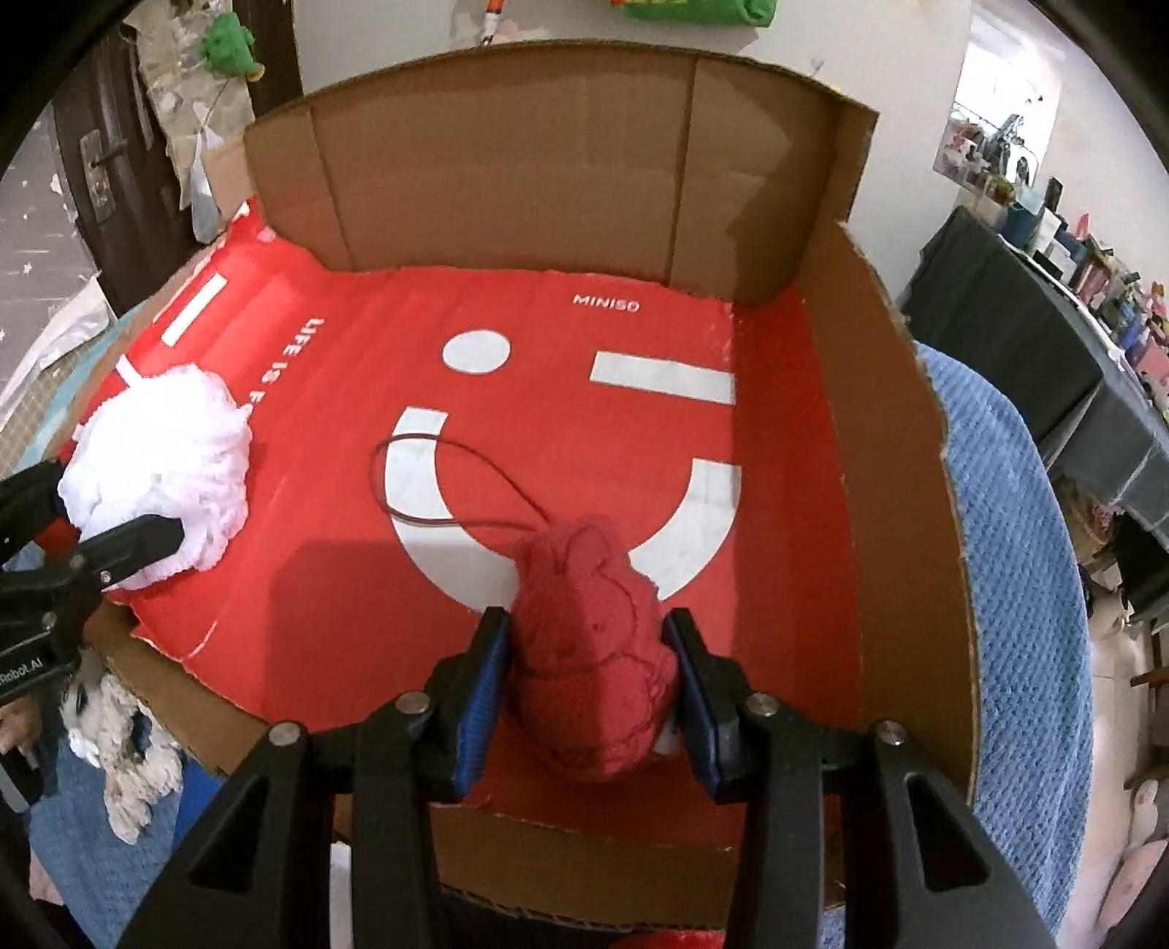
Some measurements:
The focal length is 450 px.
Imagine arms parked at each side of the frame. Which arm, right or left, would need to stretch less to reach the box @ (825,182)?
A: left
B: right
Answer:
B
Suppose a robot drags the box @ (825,182) a little to the left. Relative to the image, is that toward the centre or away from the centre?
A: away from the centre
B: toward the centre
Answer:
B
